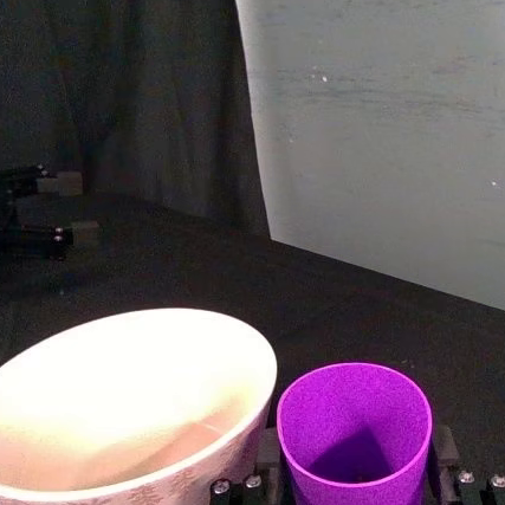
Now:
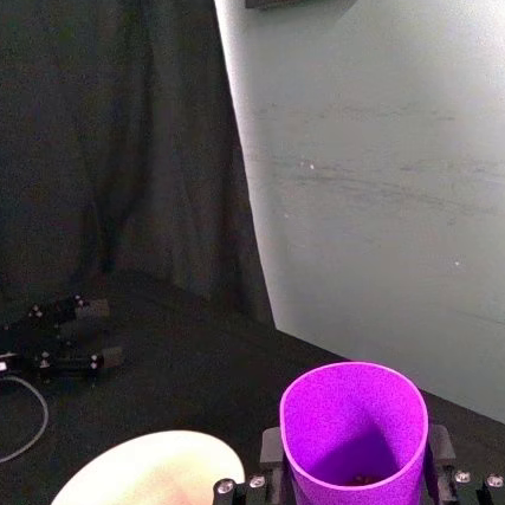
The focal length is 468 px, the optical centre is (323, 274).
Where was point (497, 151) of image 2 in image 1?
out of view
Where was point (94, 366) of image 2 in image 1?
[58, 239]
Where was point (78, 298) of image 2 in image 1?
[41, 168]
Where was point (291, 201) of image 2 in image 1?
[298, 123]
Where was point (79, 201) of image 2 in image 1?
[53, 105]
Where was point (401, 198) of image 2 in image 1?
[430, 108]
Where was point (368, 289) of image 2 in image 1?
[384, 221]
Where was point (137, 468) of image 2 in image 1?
[113, 358]
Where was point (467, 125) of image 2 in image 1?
out of view
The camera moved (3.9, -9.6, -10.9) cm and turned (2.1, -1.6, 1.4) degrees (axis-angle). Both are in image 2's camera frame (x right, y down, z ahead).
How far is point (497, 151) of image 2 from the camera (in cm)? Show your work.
In image 1: out of view, so can't triangulate
Depth by eye ≈ 68.5 cm
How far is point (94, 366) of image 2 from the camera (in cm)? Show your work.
In image 1: (58, 239)
Lens distortion: small
Without the rotation = (58, 239) rotated by (-2.1, 1.6, -1.4) degrees = (75, 263)
Disparity in y = 263 - 366 = -103 px
Pixels from centre = 263 - 274 = -11 px
Depth = (focal length × move down - pixels from centre × move ahead) / disparity = (468 × (-9.6) - (-11) × (-10.9)) / (-103) = (-4492.8 - 119.9) / (-103) = -4612.7 / (-103) = 44.8 cm
